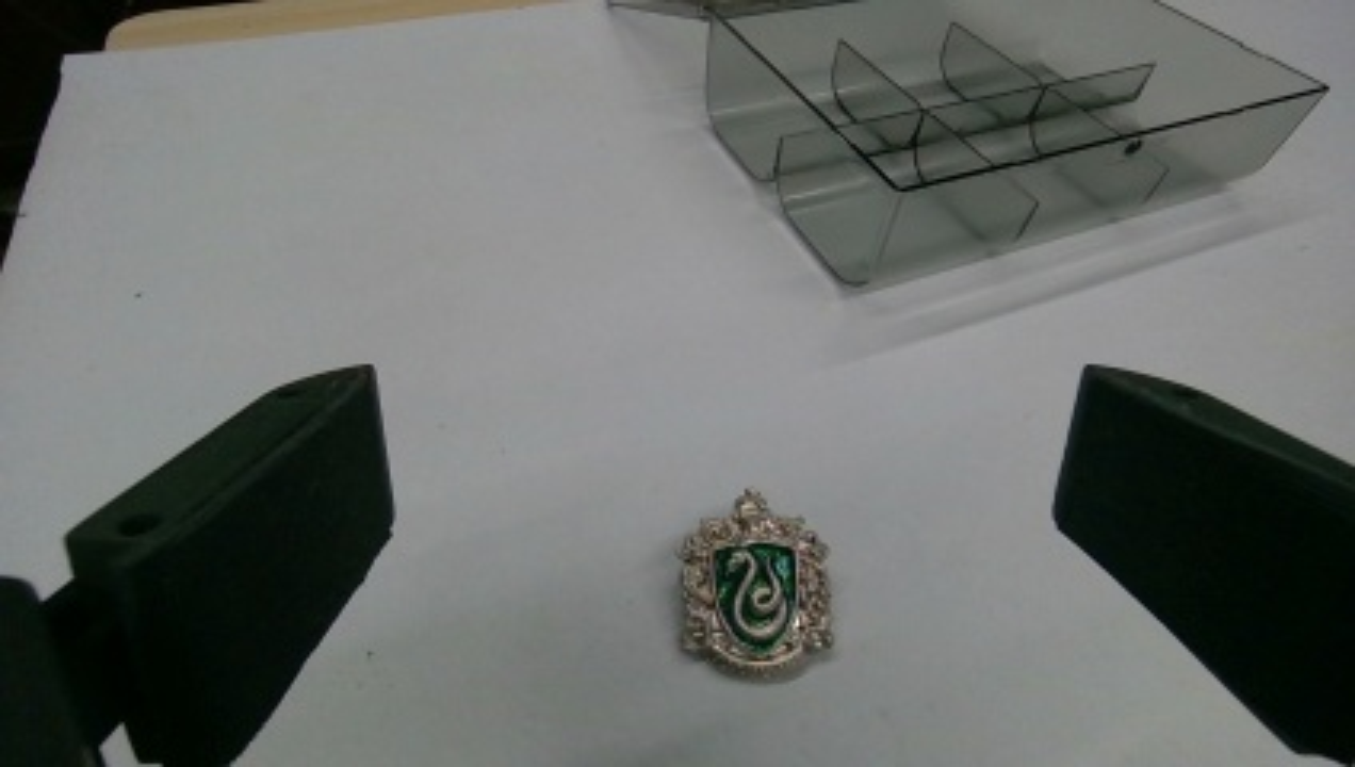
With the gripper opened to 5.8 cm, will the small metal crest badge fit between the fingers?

Yes

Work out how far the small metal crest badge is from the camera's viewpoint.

15.3 cm

